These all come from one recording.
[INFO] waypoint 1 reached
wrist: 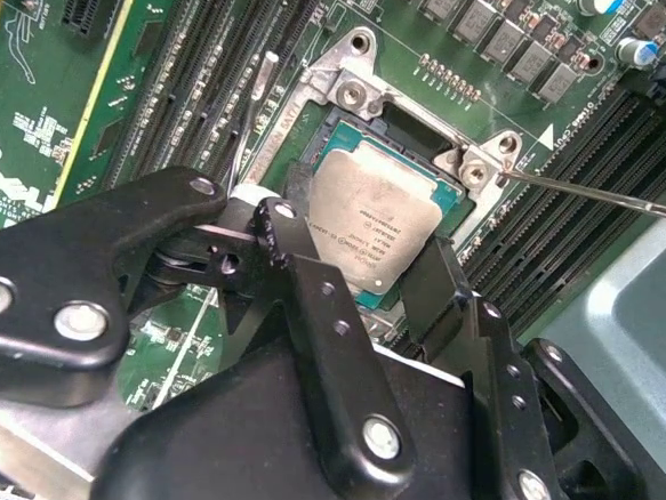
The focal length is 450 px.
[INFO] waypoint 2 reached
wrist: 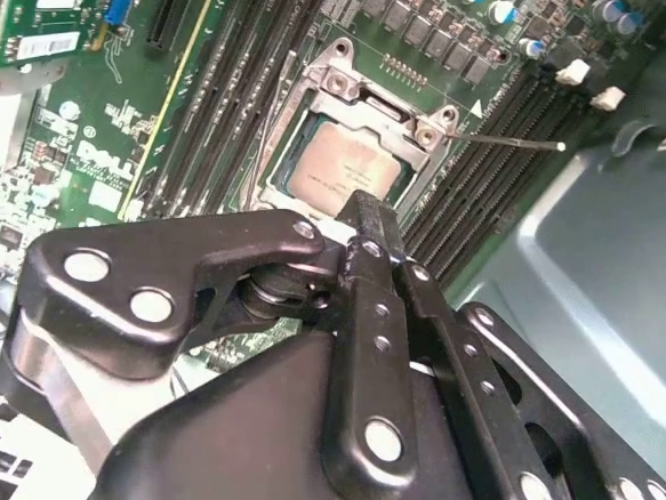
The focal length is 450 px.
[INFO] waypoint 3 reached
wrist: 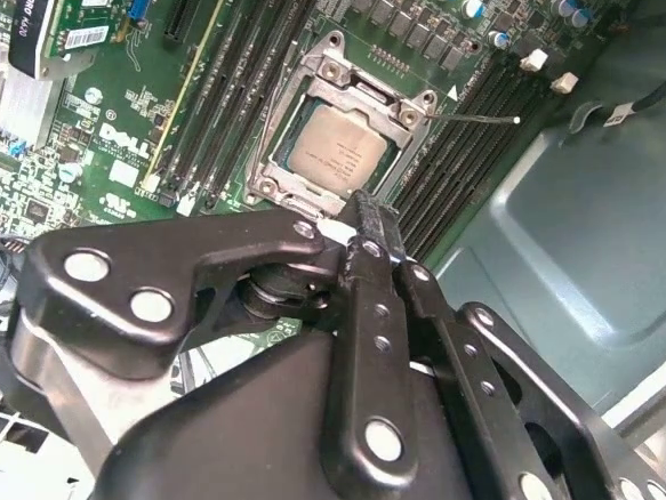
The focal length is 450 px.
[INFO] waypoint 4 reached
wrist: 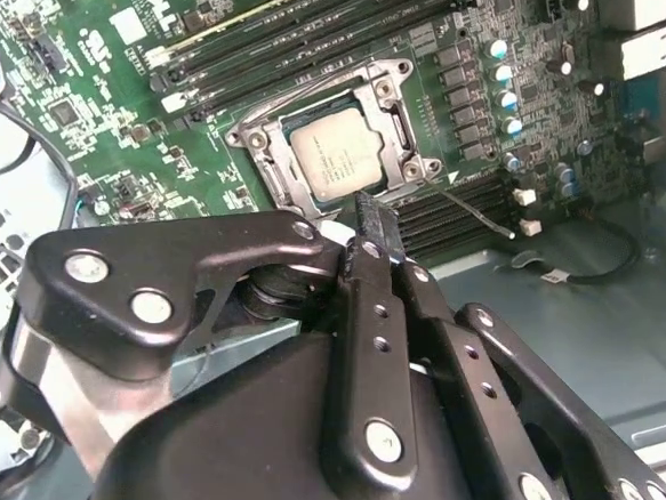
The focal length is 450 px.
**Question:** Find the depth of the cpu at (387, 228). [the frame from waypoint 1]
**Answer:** 15 cm

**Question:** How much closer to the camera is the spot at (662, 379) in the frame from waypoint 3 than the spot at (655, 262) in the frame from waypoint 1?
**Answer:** 3 cm

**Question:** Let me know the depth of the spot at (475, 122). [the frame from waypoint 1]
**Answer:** 14 cm

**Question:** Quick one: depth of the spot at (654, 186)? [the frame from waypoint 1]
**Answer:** 15 cm

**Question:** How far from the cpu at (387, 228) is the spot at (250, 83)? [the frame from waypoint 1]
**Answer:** 6 cm

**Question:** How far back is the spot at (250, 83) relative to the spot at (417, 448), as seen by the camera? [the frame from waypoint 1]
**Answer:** 6 cm

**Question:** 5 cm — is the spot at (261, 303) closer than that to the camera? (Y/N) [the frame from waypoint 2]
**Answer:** N

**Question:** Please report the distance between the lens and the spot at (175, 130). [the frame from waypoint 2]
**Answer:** 20 cm

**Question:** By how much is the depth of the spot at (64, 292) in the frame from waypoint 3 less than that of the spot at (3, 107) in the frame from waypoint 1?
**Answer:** 7 cm

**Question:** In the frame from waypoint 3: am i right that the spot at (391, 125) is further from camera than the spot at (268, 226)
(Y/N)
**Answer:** Y

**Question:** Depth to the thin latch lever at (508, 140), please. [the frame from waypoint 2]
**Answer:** 21 cm

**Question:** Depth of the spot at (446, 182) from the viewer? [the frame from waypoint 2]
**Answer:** 22 cm

